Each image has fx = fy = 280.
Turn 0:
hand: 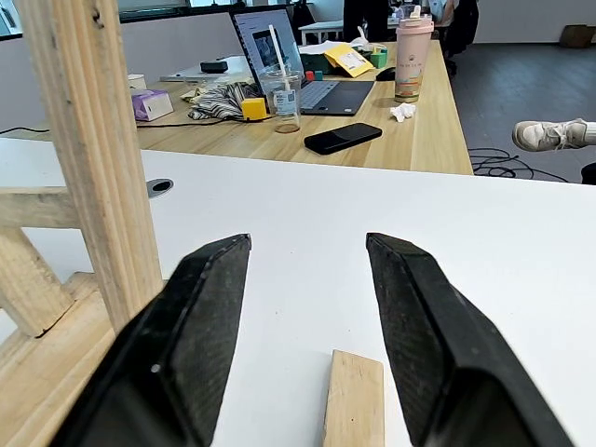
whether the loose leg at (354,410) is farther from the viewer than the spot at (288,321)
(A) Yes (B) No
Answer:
(B)
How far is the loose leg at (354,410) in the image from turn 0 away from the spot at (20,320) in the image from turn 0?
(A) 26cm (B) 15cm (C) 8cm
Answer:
(A)
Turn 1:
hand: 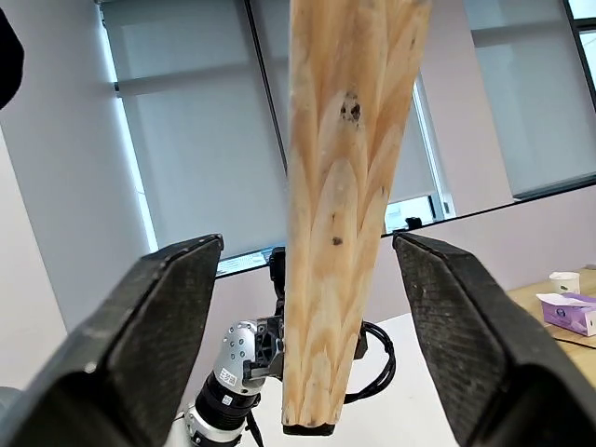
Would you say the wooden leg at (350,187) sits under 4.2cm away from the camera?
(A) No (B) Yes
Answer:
(A)
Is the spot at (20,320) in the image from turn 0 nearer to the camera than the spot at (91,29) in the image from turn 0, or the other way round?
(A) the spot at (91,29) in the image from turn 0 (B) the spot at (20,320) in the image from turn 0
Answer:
(A)
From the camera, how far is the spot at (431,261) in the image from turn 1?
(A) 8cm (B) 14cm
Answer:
(A)
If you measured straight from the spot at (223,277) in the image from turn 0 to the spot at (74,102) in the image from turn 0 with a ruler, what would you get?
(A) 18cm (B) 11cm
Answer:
(B)
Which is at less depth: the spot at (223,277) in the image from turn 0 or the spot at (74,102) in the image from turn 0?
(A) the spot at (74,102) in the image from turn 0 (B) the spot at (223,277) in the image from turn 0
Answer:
(B)
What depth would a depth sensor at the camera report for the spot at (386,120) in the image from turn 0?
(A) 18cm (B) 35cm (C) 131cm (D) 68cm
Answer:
(D)
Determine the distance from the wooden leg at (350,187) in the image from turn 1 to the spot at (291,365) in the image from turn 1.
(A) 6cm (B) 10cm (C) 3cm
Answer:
(B)
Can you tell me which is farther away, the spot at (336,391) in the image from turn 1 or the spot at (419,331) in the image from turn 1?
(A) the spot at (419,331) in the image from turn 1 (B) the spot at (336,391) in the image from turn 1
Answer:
(B)
